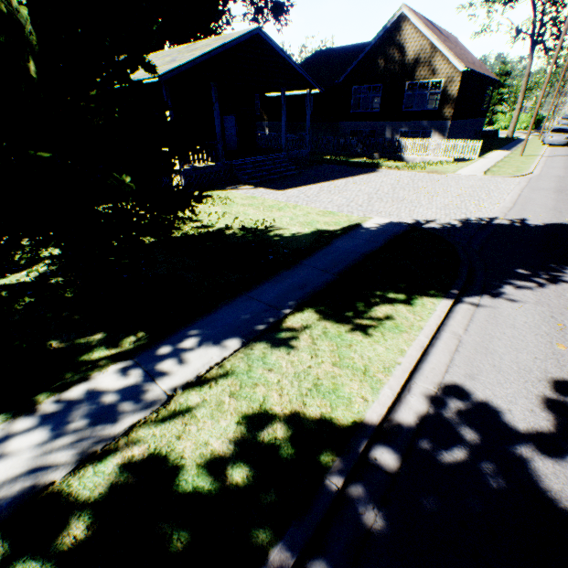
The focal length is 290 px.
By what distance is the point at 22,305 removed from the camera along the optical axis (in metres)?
5.64

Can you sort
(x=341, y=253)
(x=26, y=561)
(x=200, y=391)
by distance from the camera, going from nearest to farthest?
(x=26, y=561), (x=200, y=391), (x=341, y=253)

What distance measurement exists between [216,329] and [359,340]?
2266 mm

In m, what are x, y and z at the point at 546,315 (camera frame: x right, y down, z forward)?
(4.58, 0.54, 5.12)

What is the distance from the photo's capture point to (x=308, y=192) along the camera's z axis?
44.4 ft

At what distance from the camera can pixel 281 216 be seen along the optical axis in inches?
411

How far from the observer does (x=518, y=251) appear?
7.36m

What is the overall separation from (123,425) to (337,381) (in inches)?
102

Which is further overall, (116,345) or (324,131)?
(324,131)

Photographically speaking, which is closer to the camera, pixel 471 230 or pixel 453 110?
pixel 471 230

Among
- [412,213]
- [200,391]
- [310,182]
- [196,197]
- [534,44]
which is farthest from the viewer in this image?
[534,44]

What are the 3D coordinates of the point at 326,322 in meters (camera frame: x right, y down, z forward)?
(0.70, 0.64, 4.87)

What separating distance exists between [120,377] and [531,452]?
16.0 feet

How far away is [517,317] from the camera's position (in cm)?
508

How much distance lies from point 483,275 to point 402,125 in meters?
24.7

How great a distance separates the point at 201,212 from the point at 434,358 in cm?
938

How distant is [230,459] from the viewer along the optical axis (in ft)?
9.69

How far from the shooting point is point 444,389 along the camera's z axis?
12.5ft

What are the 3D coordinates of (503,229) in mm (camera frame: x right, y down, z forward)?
(6585, -1652, 8796)

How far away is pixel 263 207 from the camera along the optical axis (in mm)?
11537

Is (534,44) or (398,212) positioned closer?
(398,212)

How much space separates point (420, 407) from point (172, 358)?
3.36 meters

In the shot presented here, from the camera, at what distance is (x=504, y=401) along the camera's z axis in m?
3.62
